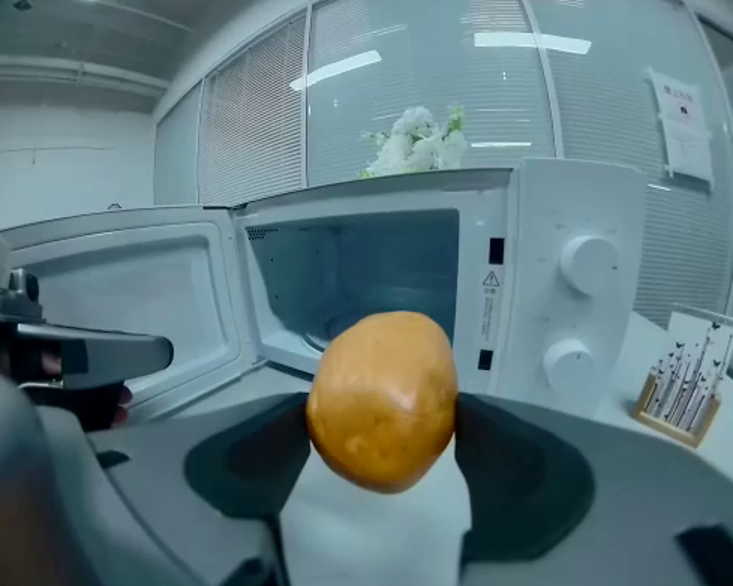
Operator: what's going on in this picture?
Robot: a gripper is holding a rounded orange-brown object in front of an open white microwave, with white flowers and glass panels with blinds behind it.
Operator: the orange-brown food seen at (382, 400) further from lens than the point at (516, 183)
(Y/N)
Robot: N
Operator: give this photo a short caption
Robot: gripper at an open microwave
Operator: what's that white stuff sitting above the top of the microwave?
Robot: a bunch of white flowers
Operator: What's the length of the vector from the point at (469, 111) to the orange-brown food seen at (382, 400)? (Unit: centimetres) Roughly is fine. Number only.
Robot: 99
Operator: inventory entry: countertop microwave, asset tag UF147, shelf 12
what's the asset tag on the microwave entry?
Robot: UF147
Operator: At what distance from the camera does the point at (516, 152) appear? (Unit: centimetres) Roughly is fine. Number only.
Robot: 63
